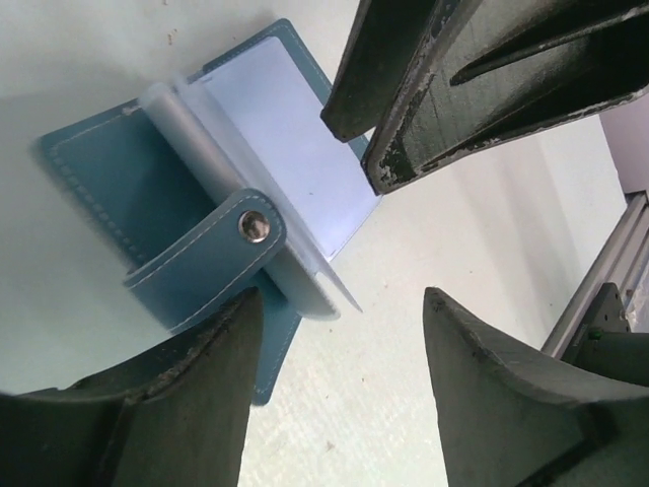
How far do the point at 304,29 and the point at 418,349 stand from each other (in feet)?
0.624

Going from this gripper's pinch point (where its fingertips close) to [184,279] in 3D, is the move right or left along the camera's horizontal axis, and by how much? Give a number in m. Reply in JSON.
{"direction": "left", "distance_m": 0.044}

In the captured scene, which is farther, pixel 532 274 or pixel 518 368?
pixel 532 274

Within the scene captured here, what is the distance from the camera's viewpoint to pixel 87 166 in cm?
12.1

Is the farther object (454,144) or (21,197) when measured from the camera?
(21,197)

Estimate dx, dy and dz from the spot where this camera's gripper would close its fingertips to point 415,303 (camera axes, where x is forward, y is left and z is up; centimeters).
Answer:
(11.0, -4.8, -1.8)

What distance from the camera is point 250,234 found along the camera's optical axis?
123 millimetres

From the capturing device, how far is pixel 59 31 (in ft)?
0.530

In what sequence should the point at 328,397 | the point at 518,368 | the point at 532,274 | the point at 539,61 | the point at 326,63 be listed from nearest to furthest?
the point at 518,368, the point at 539,61, the point at 328,397, the point at 326,63, the point at 532,274

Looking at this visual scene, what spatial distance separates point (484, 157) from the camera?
0.328m

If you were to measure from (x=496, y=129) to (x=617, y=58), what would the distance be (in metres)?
0.037

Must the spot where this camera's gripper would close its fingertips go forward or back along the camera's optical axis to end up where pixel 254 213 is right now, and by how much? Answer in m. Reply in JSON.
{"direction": "back", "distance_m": 0.026}

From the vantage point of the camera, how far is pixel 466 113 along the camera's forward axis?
0.390ft

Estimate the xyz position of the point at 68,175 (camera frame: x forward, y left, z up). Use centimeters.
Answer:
(11.8, 6.7, 1.8)

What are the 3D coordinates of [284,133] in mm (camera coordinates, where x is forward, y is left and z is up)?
(199, 18, 50)

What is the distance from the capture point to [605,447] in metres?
0.048

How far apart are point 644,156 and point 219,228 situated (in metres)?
0.632

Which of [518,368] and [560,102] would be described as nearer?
[518,368]

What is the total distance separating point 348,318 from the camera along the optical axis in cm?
22.6

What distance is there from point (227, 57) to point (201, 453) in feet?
0.549

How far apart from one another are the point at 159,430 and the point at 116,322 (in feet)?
0.344

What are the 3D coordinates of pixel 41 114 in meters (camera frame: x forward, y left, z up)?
(0.155, 0.098, 0.045)

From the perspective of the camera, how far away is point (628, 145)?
1.823ft

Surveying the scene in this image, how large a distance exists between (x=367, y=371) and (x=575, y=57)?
171 mm

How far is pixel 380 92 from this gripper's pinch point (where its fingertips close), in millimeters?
72

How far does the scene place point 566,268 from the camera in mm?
391

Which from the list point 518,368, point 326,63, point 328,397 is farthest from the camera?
point 326,63
